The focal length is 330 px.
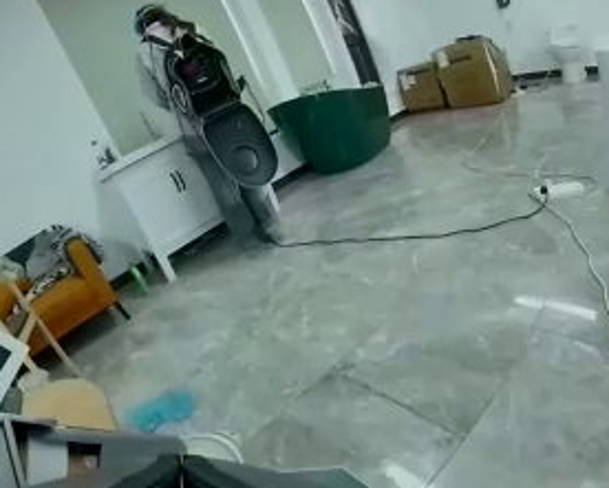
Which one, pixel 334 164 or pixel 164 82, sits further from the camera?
pixel 334 164

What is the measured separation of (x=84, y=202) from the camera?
192.9cm

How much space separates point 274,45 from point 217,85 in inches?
65.70

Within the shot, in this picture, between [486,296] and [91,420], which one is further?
[486,296]

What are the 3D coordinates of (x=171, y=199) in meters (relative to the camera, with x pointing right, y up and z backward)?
(-0.784, 0.286, -1.906)

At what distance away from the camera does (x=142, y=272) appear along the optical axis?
2.218 meters

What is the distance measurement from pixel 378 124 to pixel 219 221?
5.550ft

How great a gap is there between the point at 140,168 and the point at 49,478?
1.932 m

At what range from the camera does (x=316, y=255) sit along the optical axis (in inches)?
65.19

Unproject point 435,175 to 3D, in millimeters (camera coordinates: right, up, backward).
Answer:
(804, 417, -2124)

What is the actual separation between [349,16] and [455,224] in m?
3.631

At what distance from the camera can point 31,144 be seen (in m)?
1.661

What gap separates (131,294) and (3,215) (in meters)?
1.029

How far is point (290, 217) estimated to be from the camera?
7.416ft

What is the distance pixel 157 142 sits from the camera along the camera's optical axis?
5.927 feet

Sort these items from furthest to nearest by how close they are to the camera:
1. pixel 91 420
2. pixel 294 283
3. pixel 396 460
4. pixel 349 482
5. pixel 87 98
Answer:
pixel 87 98
pixel 294 283
pixel 396 460
pixel 349 482
pixel 91 420

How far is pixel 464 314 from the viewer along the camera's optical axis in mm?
1012

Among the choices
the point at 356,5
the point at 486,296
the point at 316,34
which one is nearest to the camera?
the point at 486,296

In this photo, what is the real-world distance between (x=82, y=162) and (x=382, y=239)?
191.9 cm

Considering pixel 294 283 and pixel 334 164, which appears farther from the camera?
pixel 334 164

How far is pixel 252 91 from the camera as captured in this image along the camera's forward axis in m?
3.020

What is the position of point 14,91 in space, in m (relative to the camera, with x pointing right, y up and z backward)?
(-1.763, 1.108, -1.557)

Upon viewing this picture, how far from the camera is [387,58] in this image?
164.01 inches
